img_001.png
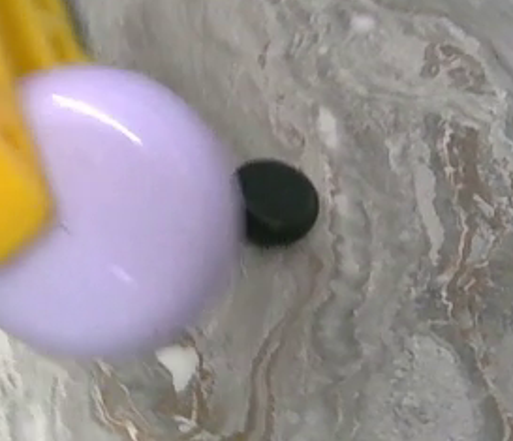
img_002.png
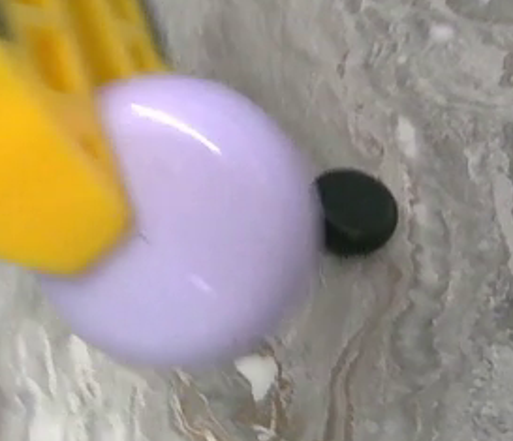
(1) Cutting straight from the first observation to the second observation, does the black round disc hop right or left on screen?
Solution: right
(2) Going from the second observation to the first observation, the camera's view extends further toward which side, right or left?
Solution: right
